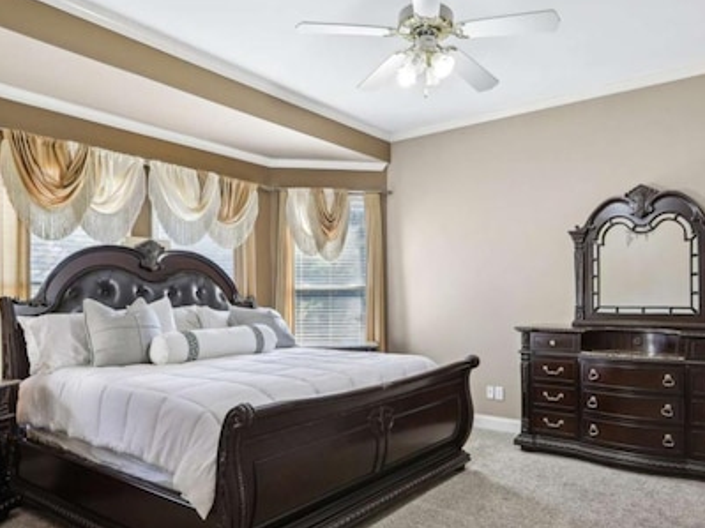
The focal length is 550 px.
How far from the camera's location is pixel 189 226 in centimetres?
500

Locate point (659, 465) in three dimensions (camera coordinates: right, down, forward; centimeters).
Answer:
(212, 139, 359)

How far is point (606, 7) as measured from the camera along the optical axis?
3.20 metres

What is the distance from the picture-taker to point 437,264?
5.45 meters

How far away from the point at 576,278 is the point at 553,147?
1.16 meters

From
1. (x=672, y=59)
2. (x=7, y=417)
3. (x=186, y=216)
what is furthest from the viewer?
(x=186, y=216)

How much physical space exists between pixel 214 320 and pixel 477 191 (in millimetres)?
2645

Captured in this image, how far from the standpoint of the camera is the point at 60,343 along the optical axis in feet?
11.8

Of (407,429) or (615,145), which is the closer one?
(407,429)

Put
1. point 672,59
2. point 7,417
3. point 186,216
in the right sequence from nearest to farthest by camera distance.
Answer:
point 7,417
point 672,59
point 186,216

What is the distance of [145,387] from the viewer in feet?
8.94

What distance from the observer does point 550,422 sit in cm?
417

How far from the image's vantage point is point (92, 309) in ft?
12.2

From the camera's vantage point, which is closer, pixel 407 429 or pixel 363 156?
pixel 407 429

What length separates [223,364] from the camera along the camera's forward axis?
3.47 meters

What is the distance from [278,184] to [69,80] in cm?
239

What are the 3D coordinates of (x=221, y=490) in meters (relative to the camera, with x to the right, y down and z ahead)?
(-0.52, 0.92, 2.25)

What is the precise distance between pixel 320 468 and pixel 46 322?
212 cm

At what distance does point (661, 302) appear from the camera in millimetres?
4053

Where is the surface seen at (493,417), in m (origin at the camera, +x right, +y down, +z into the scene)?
(1.32, 1.43, 4.98)

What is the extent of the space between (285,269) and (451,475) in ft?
9.27

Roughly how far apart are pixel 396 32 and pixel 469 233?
269 cm
